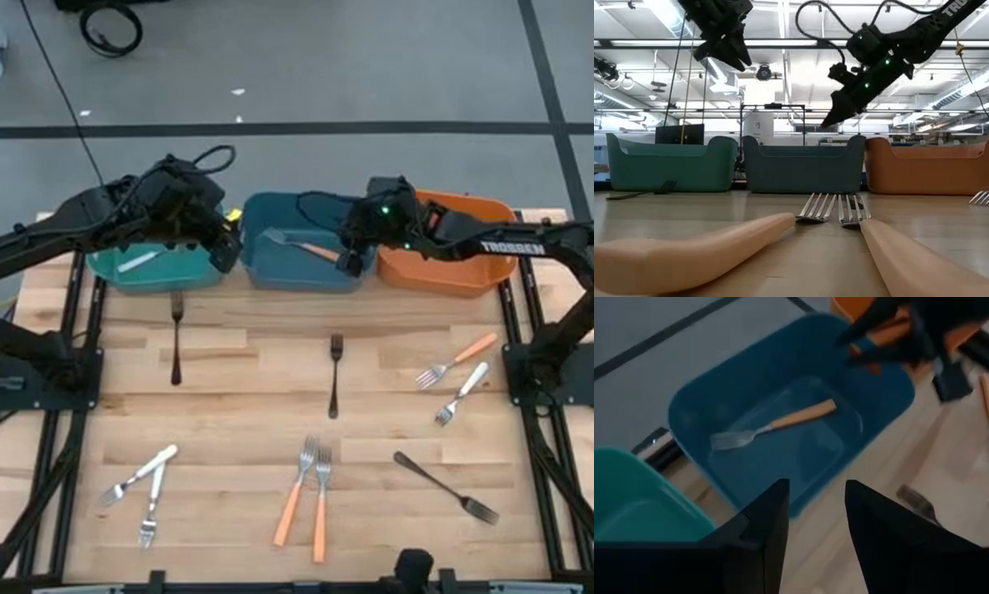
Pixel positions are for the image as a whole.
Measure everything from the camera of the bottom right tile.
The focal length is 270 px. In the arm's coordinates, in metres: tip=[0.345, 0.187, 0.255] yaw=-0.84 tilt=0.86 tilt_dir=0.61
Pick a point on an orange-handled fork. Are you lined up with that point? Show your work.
Orange-handled fork: at (771, 427)
Where the gripper would land if lowered vertically: (776, 561)
Error right in the picture: about -0.017 m
Error up in the picture: about 0.185 m
Picture right, in the arm's axes = (cos(yaw), sin(yaw)) = (cos(-0.84), sin(-0.84)) = (0.667, -0.745)
Picture up, in the arm's axes = (-sin(yaw), cos(yaw)) = (0.745, 0.667)
Move = error right * picture right + error up * picture up = -0.017 * (0.667, -0.745) + 0.185 * (0.745, 0.667) = (0.126, 0.136) m
Target = tip + move = (0.345, 0.187) + (0.126, 0.136) = (0.471, 0.323) m
Distance to move = sqrt(0.126^2 + 0.136^2) = 0.185 m
Lined up (within 0.02 m)? 0.185 >= 0.02, so no
